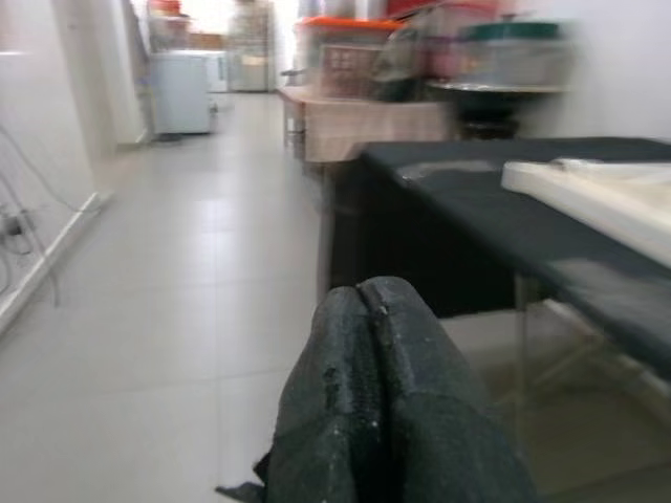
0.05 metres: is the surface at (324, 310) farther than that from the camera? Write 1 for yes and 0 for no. 1
